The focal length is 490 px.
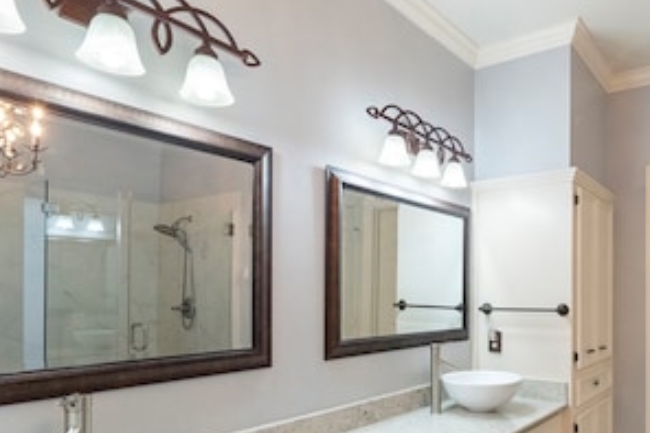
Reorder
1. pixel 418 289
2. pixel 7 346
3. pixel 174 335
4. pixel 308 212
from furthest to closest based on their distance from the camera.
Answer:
pixel 418 289
pixel 308 212
pixel 174 335
pixel 7 346

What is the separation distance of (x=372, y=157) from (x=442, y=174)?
491 millimetres

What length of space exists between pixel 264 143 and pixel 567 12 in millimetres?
1645

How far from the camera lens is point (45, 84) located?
1473 mm

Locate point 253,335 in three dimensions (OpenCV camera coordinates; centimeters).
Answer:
(-20, 40, 170)

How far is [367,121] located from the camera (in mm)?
2177

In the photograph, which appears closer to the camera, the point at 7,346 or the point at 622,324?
the point at 7,346

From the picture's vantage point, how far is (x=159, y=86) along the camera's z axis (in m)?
1.67

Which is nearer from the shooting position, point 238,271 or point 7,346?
point 7,346

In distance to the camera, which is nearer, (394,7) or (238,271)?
(238,271)

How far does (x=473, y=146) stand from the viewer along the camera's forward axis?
2.75 meters

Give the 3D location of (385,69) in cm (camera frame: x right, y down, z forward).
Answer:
(31, -63, 230)

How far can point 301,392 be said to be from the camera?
1.80m

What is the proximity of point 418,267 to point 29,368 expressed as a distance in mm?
1478

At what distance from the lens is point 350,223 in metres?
2.05

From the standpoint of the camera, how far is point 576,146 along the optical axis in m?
2.41

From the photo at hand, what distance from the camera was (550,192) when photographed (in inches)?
91.7

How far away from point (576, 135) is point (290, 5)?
1495 mm

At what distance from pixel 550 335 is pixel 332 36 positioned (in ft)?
5.45

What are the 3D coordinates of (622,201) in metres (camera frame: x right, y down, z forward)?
(1.85, -0.12, 2.69)

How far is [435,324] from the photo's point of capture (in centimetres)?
233

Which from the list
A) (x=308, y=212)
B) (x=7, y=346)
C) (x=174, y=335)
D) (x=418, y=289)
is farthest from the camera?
(x=418, y=289)

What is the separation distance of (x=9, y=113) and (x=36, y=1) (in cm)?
29
